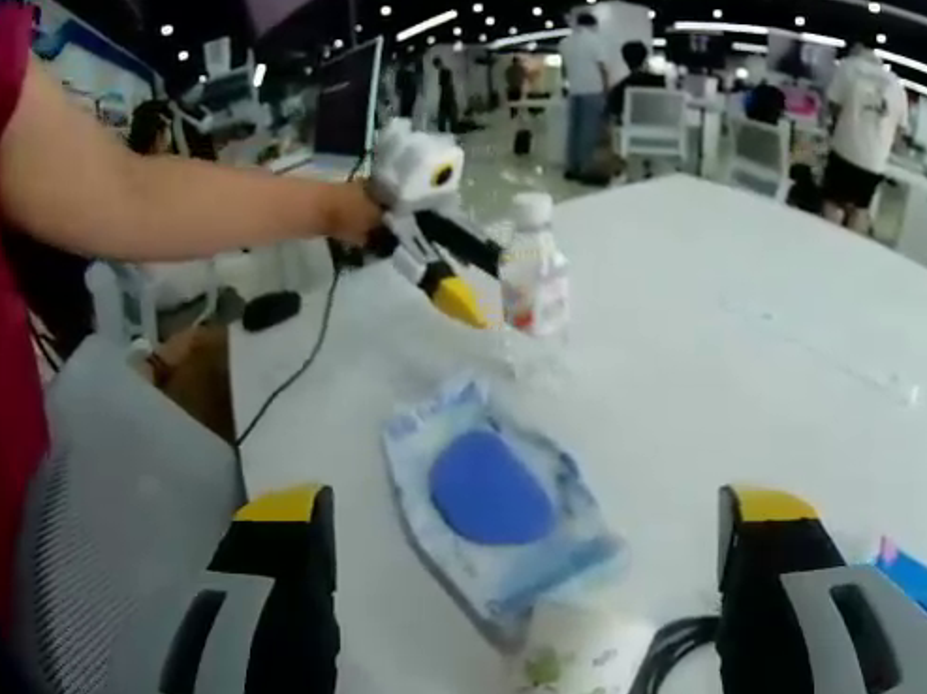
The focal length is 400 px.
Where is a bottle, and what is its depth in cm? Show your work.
Position in the image: (536, 301)
Edges: (501, 284), (568, 284)
Apparent size = 568 - 501 = 67 px
Actual size ≈ 5.7 cm
Distance = focal length × actual size / apparent size = 400 × 5.7 / 67 = 34.0 cm
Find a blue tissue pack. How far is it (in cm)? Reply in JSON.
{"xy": [502, 518], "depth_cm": 25.3}
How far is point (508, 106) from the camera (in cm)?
482.2
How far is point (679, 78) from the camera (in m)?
2.823
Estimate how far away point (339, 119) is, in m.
0.681
